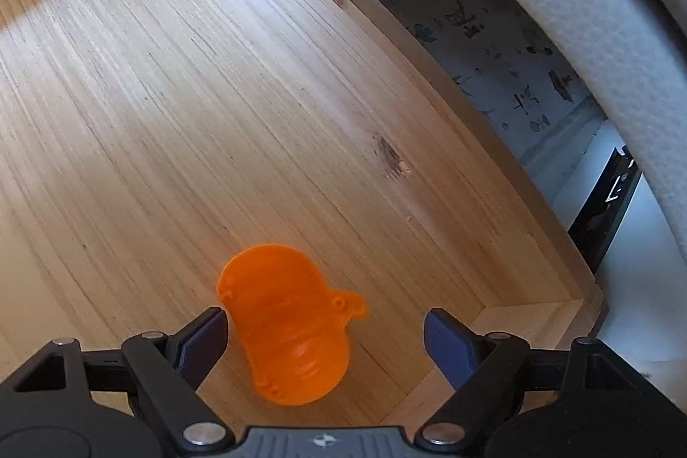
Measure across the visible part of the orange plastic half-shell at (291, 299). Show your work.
Real span ≈ 6.6 cm
Endpoints: (269, 244), (329, 393)
Span in the image = √((329 - 269)² + (393 - 244)²) = 161 px
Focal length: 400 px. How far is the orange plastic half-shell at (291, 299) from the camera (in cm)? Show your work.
Depth = focal length × real span / span in the image = 400 × 6.6 / 161 = 16.4 cm
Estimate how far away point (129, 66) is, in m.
0.184
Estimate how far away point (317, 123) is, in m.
0.195
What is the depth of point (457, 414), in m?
0.061
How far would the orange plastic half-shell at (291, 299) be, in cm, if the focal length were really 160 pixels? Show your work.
Depth = focal length × real span / span in the image = 160 × 6.6 / 161 = 6.6 cm
